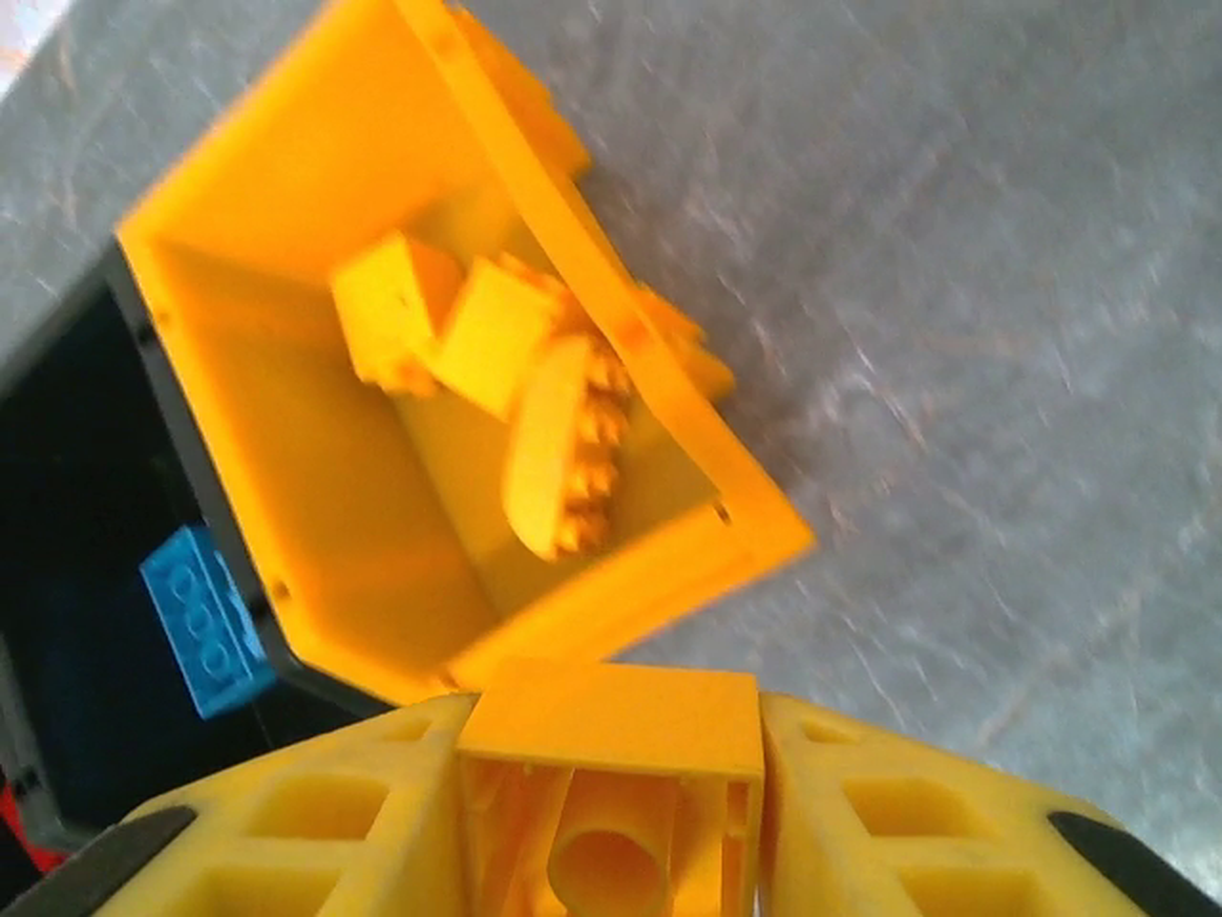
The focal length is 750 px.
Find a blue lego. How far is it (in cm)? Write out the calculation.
Position in the image: (201, 610)
Opposite edges: (172, 538), (240, 704)
Size in pixels = sqrt((240 - 172)^2 + (704 - 538)^2) = 179 px
Actual size: about 6.9 cm
Depth = focal length * actual size / size in pixels = 750 * 6.9 / 179 = 28.9 cm
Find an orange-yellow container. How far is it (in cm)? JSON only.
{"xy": [396, 119], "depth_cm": 22.0}
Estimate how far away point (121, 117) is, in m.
0.343
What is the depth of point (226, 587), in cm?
27.6
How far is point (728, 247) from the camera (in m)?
0.230
